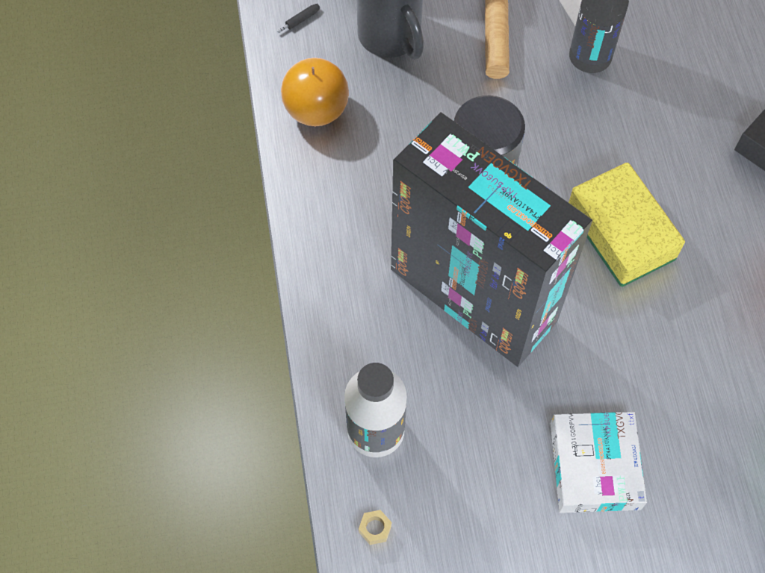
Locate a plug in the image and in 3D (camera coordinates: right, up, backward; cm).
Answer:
(300,17), at (-8.8, 29.0, -127.8)

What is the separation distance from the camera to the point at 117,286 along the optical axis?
216.9cm

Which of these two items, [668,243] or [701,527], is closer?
[701,527]

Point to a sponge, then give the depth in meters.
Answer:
[627,224], 1.138 meters

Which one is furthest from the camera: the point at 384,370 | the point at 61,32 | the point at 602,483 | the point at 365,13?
the point at 61,32

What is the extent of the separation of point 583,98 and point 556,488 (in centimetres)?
42.3

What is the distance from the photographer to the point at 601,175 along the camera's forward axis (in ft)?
3.809

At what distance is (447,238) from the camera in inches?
39.87

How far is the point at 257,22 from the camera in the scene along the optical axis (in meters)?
1.286

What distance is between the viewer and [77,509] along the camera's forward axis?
1994mm

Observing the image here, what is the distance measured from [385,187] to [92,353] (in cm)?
107.4

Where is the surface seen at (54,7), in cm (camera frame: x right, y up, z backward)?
(-67.3, 57.3, -243.6)

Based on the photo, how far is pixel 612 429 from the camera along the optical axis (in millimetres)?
1064

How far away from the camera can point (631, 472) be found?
3.434ft

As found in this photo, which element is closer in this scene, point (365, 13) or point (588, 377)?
point (588, 377)

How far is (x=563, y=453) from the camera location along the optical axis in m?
1.054

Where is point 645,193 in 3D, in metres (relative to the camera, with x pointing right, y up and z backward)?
(0.255, 0.090, -1.153)

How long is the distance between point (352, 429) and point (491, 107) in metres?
0.323

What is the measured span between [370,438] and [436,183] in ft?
0.762
